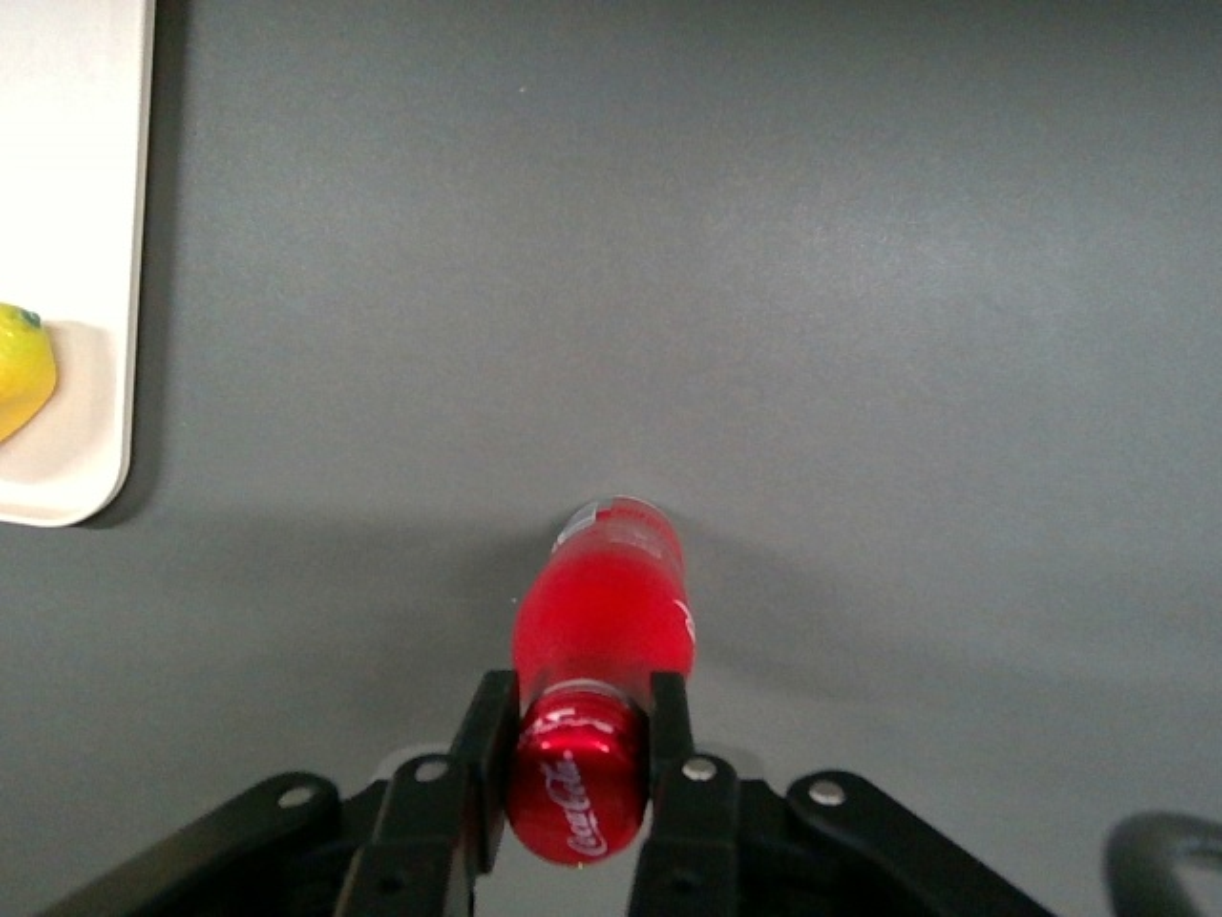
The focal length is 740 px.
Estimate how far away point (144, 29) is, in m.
0.29
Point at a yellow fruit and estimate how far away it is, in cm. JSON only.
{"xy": [27, 362], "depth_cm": 28.6}
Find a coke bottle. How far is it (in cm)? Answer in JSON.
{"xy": [604, 619], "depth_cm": 17.1}
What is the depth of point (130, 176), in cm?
30.0
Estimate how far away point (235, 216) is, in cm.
30.3
